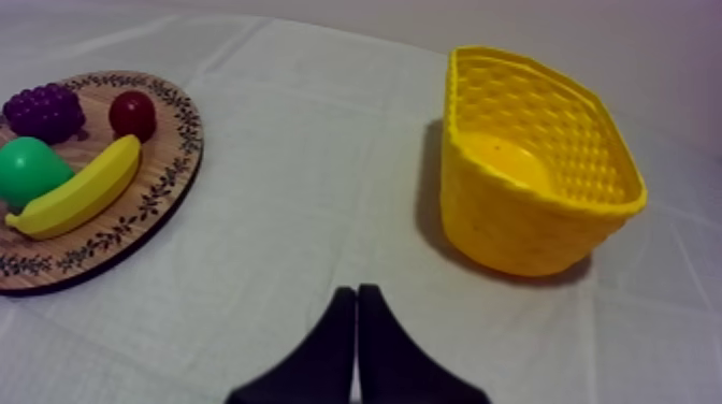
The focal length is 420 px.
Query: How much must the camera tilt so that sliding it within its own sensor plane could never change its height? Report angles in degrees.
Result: 44
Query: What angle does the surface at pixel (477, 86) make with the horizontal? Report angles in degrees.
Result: 86
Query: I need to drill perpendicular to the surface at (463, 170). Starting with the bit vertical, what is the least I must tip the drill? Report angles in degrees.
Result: 80
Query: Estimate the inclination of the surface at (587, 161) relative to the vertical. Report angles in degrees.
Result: 7
